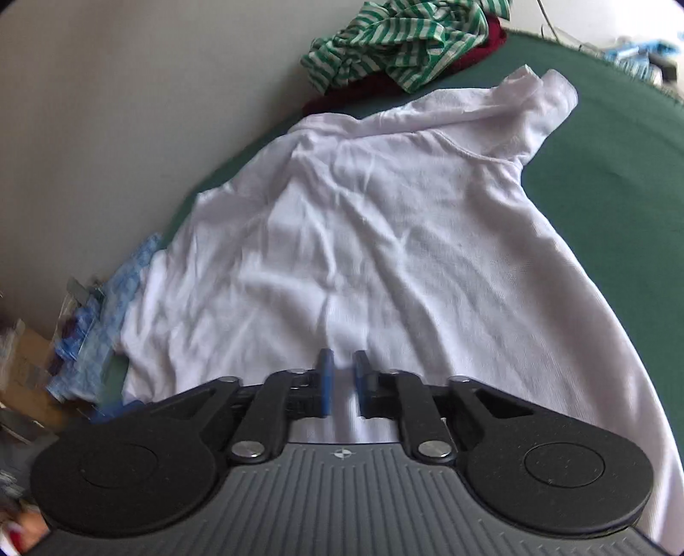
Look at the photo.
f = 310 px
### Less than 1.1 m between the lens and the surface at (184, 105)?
Yep

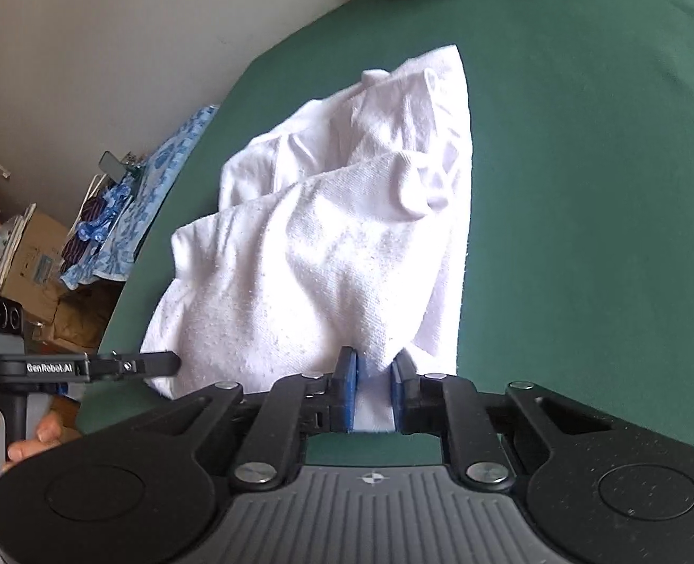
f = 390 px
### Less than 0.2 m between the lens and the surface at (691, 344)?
Yep

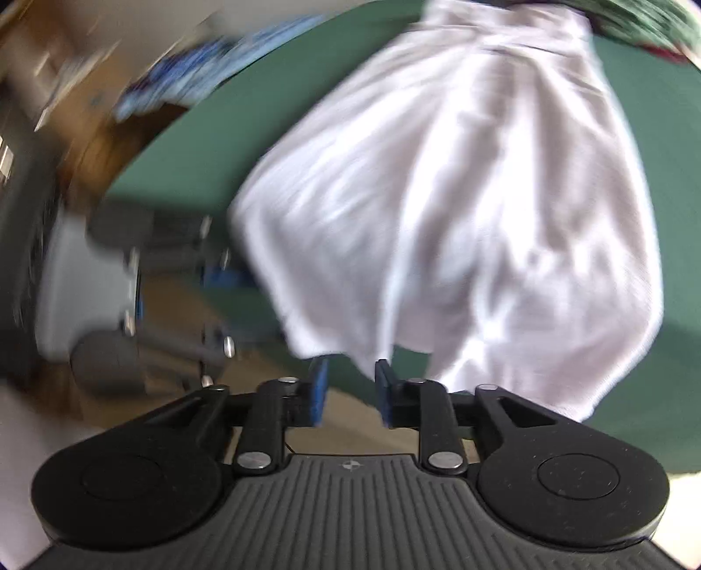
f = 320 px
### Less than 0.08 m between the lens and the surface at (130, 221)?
Nope

